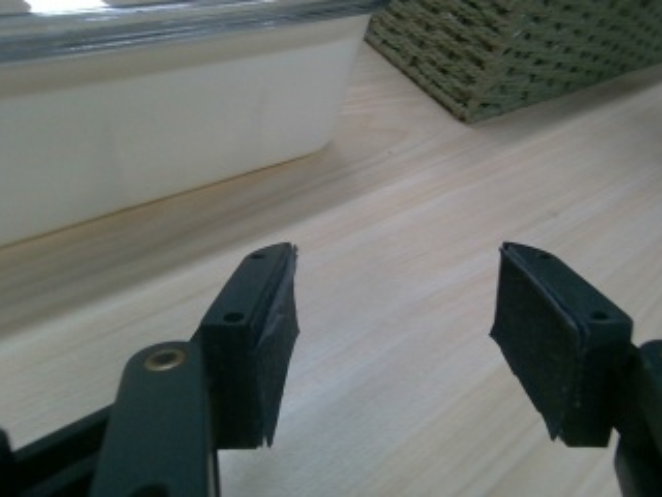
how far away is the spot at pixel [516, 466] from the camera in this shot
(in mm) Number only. 148
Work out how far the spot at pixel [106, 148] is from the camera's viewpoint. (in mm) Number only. 152
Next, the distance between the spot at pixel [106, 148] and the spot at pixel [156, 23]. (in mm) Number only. 46
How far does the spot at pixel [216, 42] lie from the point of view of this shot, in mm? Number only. 143
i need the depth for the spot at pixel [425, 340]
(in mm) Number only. 172
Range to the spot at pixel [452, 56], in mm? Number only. 265
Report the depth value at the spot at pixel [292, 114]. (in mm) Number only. 193
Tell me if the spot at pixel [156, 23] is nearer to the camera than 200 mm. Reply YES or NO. YES
